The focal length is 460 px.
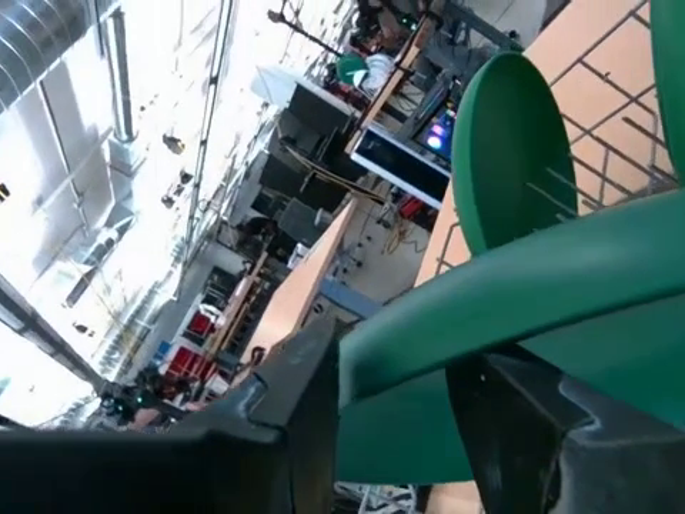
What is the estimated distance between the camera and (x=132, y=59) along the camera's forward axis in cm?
400.4

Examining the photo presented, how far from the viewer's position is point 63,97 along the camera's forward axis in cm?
375.0

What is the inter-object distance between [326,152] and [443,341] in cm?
414.0

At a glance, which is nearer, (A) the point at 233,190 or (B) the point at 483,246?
(B) the point at 483,246

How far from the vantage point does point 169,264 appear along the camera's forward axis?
548.9 cm

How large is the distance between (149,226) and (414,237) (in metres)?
3.28

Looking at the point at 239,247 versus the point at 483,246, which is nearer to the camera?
the point at 483,246

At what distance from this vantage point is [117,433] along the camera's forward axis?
0.119ft

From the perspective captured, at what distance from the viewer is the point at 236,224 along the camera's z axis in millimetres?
5678

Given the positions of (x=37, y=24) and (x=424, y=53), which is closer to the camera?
(x=37, y=24)

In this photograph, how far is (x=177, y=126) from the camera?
17.379 ft

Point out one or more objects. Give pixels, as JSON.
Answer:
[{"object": "plate", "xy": [582, 321]}]

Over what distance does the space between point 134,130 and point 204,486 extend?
515.5 centimetres

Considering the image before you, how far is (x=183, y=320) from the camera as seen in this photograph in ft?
17.79

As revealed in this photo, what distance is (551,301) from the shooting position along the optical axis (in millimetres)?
76

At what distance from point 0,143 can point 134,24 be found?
1416 mm

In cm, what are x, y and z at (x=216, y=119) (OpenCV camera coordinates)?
(-145.6, -159.2, 535.4)

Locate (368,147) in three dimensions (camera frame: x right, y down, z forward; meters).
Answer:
(0.113, -0.465, 1.966)
